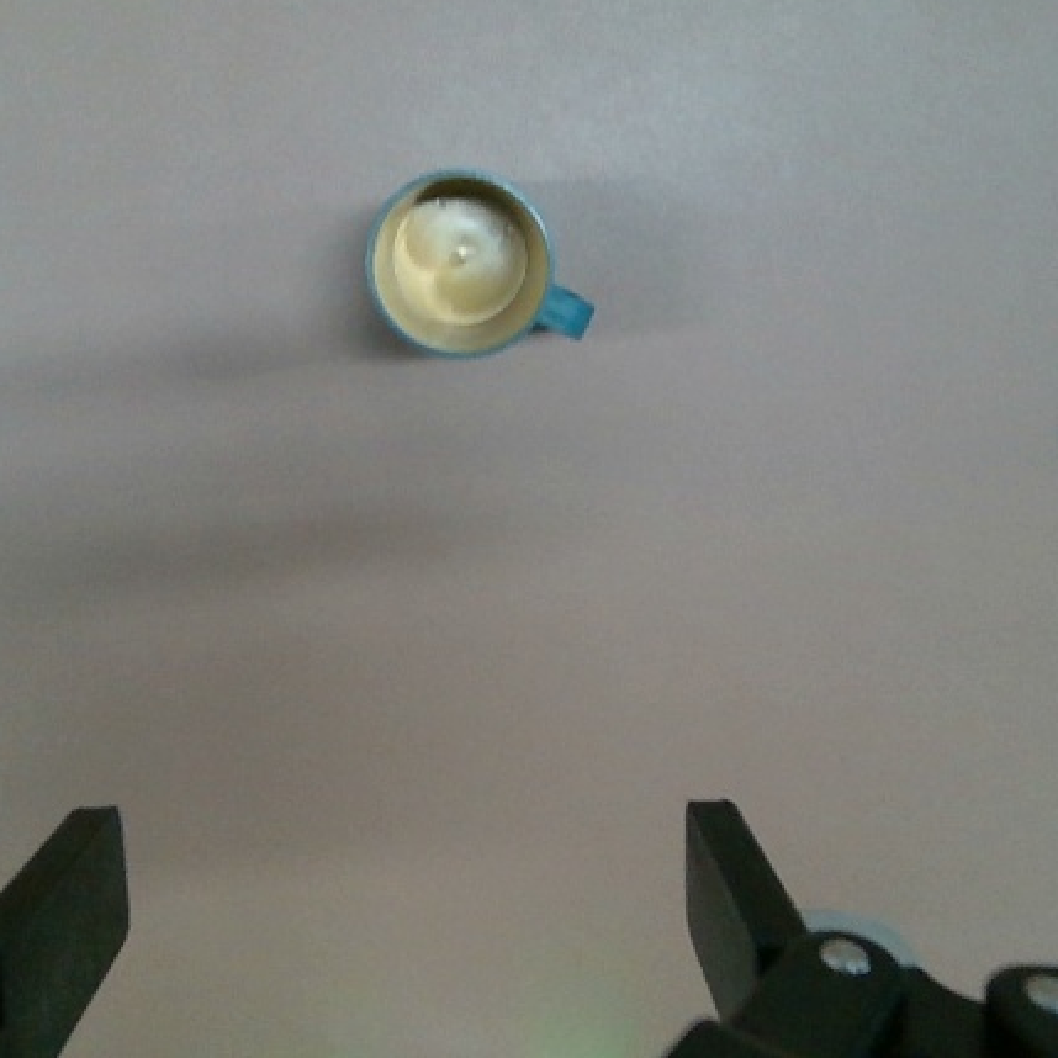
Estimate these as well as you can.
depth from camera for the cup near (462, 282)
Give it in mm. Approximately 510 millimeters.
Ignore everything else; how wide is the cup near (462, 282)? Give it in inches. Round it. Approximately 4 inches.
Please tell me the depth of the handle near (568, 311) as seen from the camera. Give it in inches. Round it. Approximately 19 inches.
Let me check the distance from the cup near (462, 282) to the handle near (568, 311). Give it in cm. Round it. Approximately 7 centimeters.
